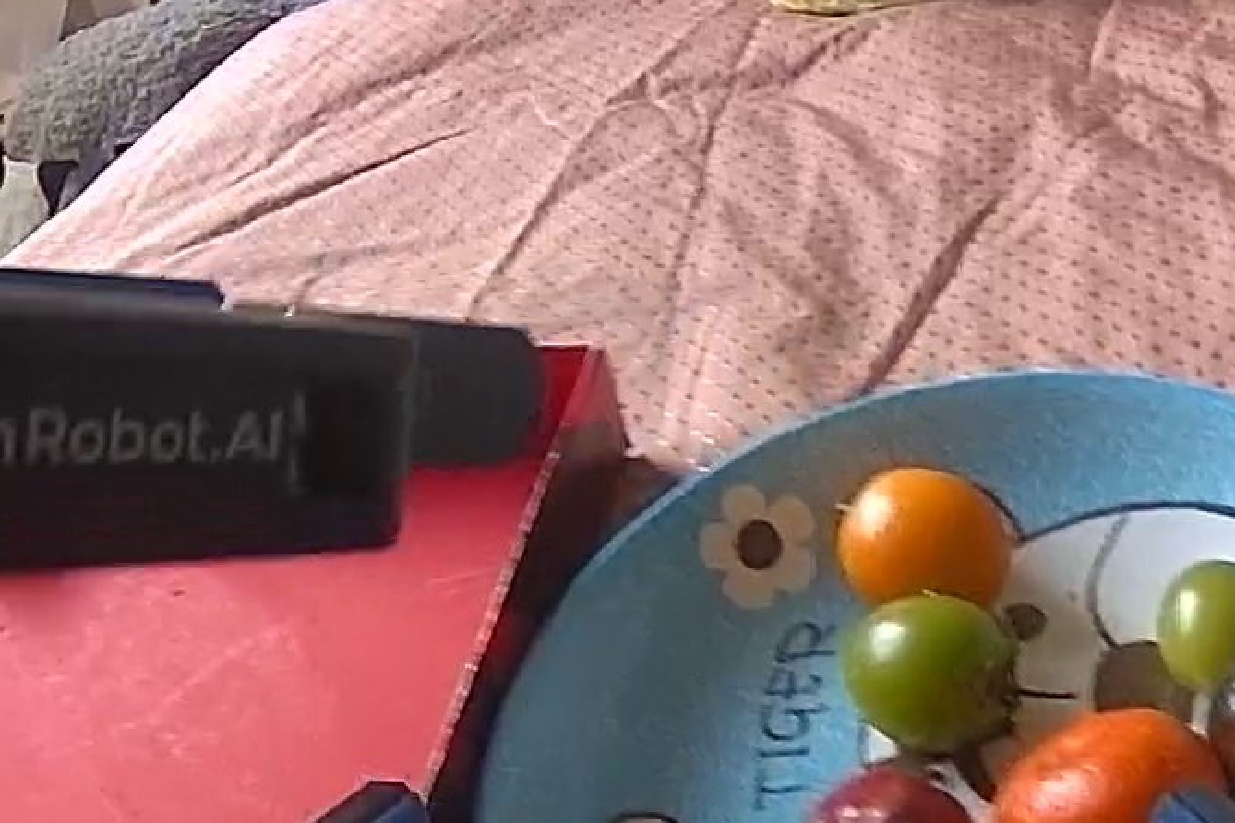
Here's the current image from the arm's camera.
is the green fruit at (933, 681) thinner than 3 inches across
A. Yes B. No
A
Which of these two is further from the camera: the green fruit at (933, 681), the orange fruit at (1086, 790)?
A. the orange fruit B. the green fruit
B
